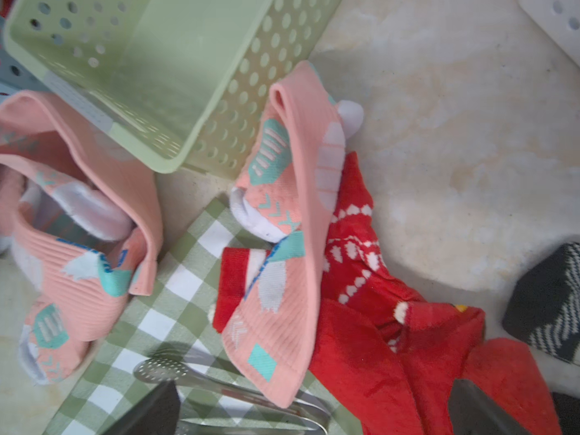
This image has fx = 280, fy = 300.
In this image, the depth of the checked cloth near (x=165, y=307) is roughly 25.9 centimeters.
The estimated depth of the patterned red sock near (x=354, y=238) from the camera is 21.1 centimeters.
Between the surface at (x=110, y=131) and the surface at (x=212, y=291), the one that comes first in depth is the surface at (x=110, y=131).
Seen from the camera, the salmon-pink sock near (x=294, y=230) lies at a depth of 22.2 centimeters.
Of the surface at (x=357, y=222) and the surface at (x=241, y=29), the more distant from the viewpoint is the surface at (x=241, y=29).
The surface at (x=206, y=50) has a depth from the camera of 28.7 centimeters.
